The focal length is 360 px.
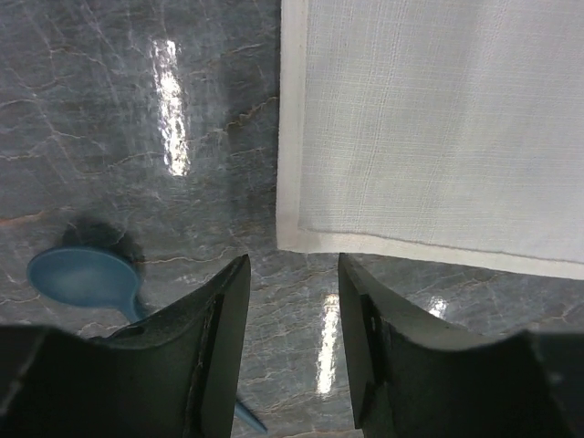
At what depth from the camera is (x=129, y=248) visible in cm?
16.3

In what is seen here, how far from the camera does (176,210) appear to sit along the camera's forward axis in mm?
156

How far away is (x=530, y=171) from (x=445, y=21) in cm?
8.0

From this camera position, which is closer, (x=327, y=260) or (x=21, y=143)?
(x=21, y=143)

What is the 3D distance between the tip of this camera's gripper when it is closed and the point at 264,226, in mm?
25

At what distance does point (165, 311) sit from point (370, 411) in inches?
2.24

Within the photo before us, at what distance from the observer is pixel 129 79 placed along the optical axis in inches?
5.14

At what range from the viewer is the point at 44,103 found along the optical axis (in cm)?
13.2

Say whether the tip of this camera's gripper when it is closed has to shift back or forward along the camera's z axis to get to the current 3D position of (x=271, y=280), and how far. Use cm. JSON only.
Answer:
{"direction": "forward", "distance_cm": 2.9}

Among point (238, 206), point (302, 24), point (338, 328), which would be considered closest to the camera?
point (302, 24)

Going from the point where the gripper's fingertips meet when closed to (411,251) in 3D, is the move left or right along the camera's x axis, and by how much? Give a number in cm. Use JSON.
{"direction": "right", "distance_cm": 5.8}

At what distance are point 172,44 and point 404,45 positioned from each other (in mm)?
85

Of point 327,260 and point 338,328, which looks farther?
point 338,328

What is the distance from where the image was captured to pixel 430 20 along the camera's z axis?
0.428 ft

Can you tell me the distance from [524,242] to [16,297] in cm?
25.2

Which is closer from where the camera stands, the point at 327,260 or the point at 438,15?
the point at 438,15

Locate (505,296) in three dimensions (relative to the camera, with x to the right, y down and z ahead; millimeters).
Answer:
(117, 42, 198)

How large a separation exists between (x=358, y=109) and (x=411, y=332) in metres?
0.096

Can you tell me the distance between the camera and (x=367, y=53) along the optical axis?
0.134m

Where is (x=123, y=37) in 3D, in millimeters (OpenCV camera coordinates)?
(-61, -64, 124)

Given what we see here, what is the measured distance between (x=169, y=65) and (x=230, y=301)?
88mm

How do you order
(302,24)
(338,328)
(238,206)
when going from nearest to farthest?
(302,24) < (238,206) < (338,328)

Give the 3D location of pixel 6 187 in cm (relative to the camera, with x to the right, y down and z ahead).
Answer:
(-11.9, -1.4, 14.5)

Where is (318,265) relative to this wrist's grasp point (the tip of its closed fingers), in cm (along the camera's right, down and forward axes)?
(1.2, 0.4, 2.8)

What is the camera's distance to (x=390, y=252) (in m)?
0.176

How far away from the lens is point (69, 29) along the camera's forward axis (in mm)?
122

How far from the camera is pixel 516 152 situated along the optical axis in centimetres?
15.8
